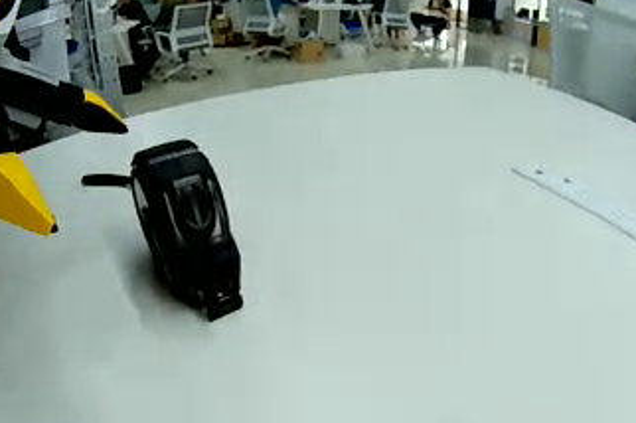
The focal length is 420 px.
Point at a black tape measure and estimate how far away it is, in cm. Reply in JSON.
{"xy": [172, 182], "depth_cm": 23.0}
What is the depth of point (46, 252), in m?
0.302
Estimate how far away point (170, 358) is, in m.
0.216
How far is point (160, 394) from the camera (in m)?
0.197
